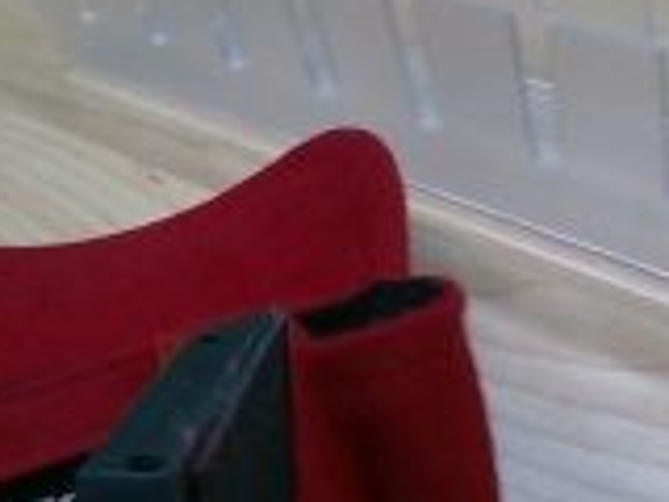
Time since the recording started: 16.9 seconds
1. Is it the case that the point at 620,483 is closer to the camera than the point at 474,466?
No.
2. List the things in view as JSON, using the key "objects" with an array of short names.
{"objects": ["red fabric item", "dark gripper part", "clear plastic panel with slots or ridges", "light wooden surface"]}
3. distance camera the spot at 474,52
22.8 centimetres.
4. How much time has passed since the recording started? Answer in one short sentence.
16.9 seconds have passed since the recording started.
5. Distance, the point at 583,60 to the point at 445,148?
6.2 centimetres.
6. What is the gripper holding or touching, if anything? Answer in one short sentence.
The dark gripper part appears to be up against a red fabric item, though it's not clear whether it is gripping it.
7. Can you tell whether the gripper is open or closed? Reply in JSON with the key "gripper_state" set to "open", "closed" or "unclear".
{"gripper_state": "unclear"}
